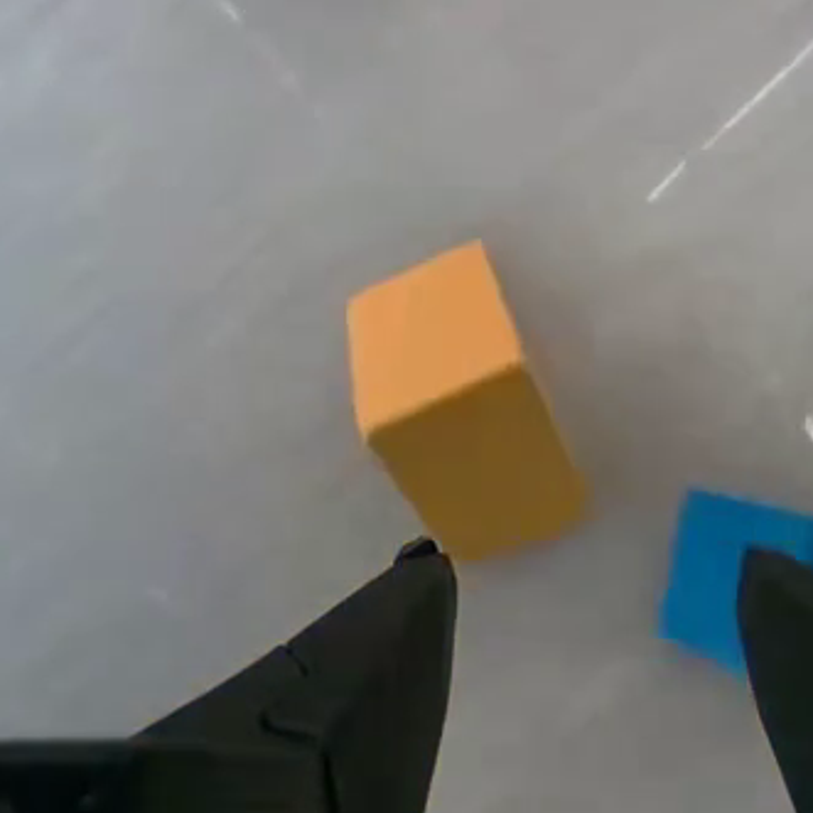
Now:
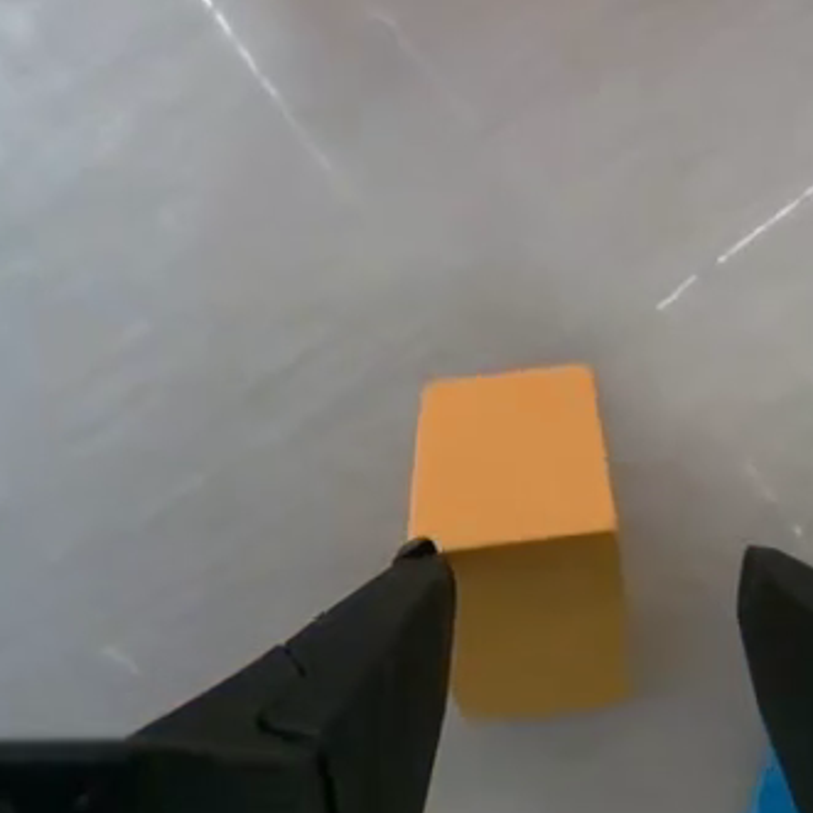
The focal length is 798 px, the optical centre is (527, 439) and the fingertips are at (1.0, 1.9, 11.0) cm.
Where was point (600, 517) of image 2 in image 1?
[506, 353]
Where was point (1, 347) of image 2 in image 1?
out of view
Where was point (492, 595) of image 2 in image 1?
[429, 439]
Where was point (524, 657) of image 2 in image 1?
[469, 492]
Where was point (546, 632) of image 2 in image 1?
[484, 467]
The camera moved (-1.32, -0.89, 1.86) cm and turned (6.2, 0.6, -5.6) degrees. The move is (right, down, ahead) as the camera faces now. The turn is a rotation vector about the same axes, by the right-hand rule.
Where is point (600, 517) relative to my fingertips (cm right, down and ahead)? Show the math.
Same point in image 1: (506, 353)
Lens distortion: small
Corrected for the turn = (506, 353) rotated by (-6.2, -0.6, 5.6) degrees = (502, 438)
Disparity in x = 502 - 600 = -98 px
Pixels from centre = 502 - 527 = -25 px
Depth = (focal length * move right - pixels from centre * move ahead) / disparity = (798 * (-1.32) - (-25) * 1.86) / (-98) = (-1053.36 - (-46.5)) / (-98) = -1006.86 / (-98) = 10.3 cm
Right of the camera = (x - centre x) * depth / focal length = (600 - 527) * 10.3 / 798 = 0.9 cm
Down from the camera = (y - centre y) * depth / focal length = (517 - 439) * 10.3 / 798 = 1.0 cm
Offset = (right, down, depth) - fingertips = (0.9, 1.0, 10.3) - (1.0, 1.9, 11.0) = (-0.1, -0.9, -0.7) cm
Would closing now pinch that exact spot? maybe
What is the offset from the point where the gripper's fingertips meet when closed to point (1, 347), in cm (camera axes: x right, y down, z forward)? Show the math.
Same point in image 1: out of view, so can't triangulate
Estimated depth: about 14.7 cm
Right of the camera = (x - centre x) * depth / focal length = (1 - 527) * 14.7 / 798 = -9.7 cm
Down from the camera = (y - centre y) * depth / focal length = (347 - 439) * 14.7 / 798 = -1.7 cm
Offset = (right, down, depth) - fingertips = (-9.7, -1.7, 14.7) - (1.0, 1.9, 11.0) = (-10.7, -3.6, 3.7) cm
Would closing now pinch that exact spot? no
